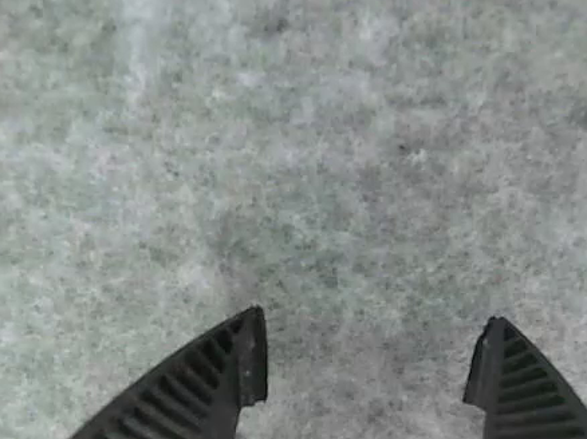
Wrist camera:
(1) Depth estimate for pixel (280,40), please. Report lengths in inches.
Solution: Approximately 4.5 inches
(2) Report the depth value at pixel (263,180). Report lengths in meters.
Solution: Approximately 0.120 meters
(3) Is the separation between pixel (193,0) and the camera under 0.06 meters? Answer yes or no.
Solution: No
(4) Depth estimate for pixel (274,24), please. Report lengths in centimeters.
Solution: Approximately 11.5 centimeters
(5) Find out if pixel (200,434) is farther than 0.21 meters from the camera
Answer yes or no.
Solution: No
